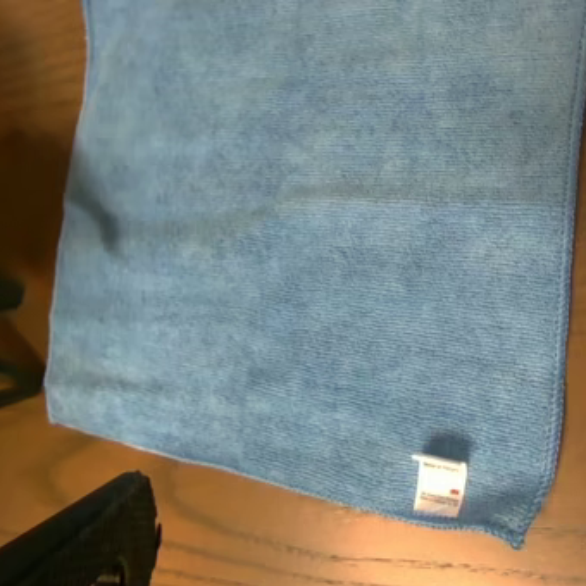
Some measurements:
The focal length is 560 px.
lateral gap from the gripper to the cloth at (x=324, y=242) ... Left by 24 millimeters.
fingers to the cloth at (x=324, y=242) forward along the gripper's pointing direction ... 191 millimeters.
